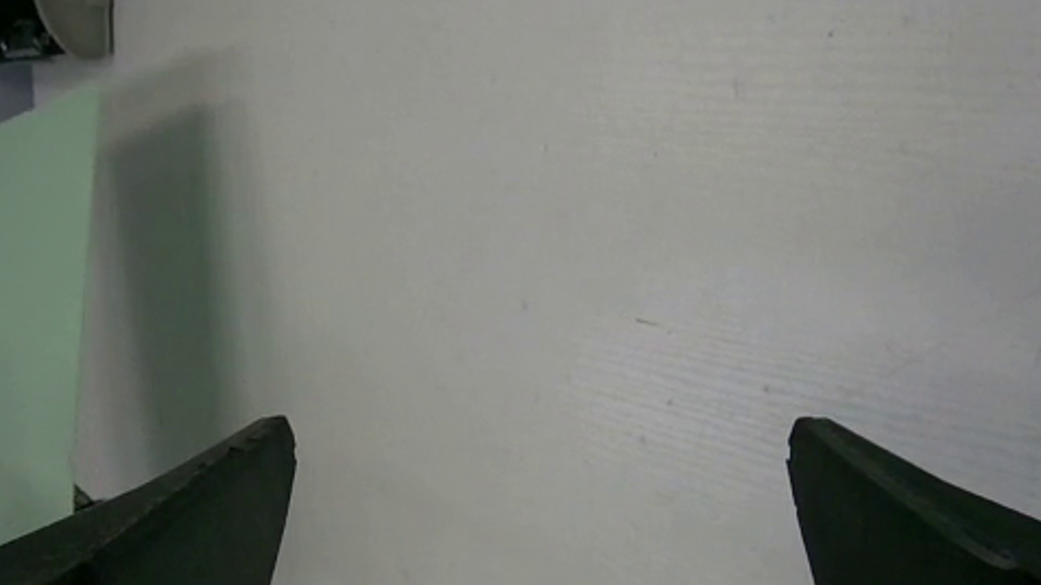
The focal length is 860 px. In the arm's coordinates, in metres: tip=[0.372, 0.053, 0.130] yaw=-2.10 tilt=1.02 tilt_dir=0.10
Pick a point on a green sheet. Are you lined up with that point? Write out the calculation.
Green sheet: pixel (27, 169)
Where the gripper would land if lowered straight down: (880, 353)
Gap right in the picture ~ -0.438 m
Gap up in the picture ~ 0.077 m
Picture right, in the arm's axes = (cos(yaw), sin(yaw)) = (cos(-2.10), sin(-2.10)) = (-0.505, -0.863)
Picture up, in the arm's axes = (-sin(yaw), cos(yaw)) = (0.863, -0.505)
Move = gap right * picture right + gap up * picture up = -0.438 * (-0.505, -0.863) + 0.077 * (0.863, -0.505) = (0.288, 0.339) m
Target = tip + move = (0.372, 0.053) + (0.288, 0.339) = (0.660, 0.392) m
Distance to move = sqrt(0.288**2 + 0.339**2) = 0.445 m
Lined up (within 0.02 m)? 0.445 >= 0.02, so no
